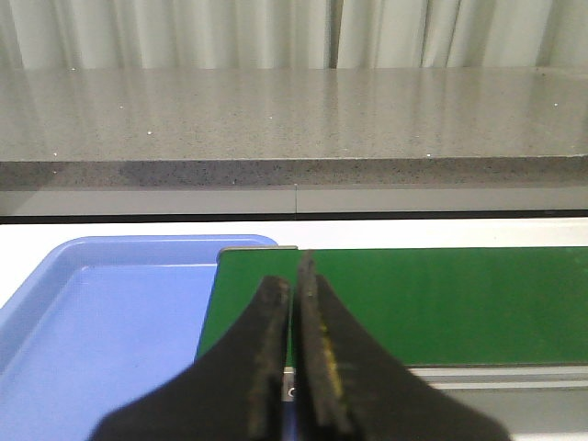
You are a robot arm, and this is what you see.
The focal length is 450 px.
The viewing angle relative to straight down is 60 degrees.
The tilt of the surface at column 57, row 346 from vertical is 88 degrees.
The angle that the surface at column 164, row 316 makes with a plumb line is 90 degrees.
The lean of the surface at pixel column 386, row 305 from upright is 89 degrees.
